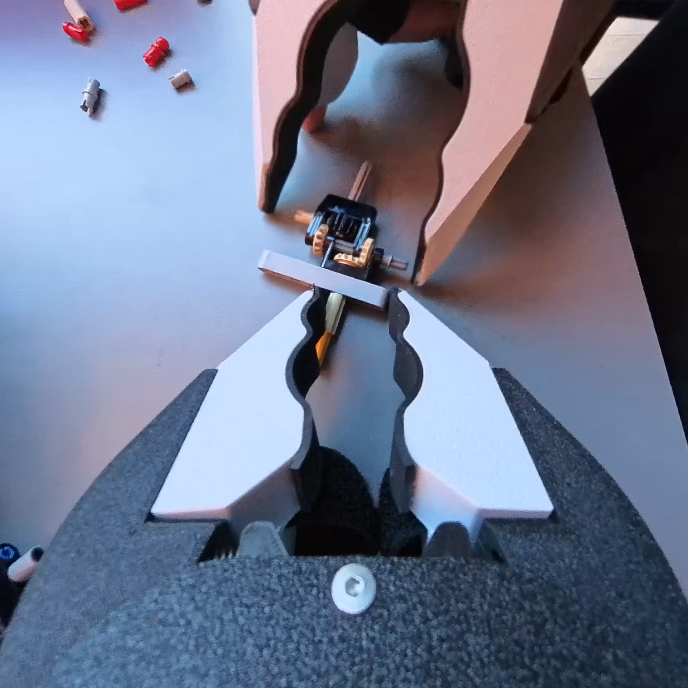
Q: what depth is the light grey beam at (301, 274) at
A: 150 mm.
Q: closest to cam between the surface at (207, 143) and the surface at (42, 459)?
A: The surface at (42, 459).
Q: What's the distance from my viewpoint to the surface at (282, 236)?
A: 160 mm.
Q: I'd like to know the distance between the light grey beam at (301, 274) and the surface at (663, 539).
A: 168 mm.
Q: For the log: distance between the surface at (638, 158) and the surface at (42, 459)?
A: 273 mm.
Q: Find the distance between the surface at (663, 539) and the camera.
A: 130 mm.
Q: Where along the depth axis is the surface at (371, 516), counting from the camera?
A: 134 mm.
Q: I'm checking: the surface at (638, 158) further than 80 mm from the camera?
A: Yes.
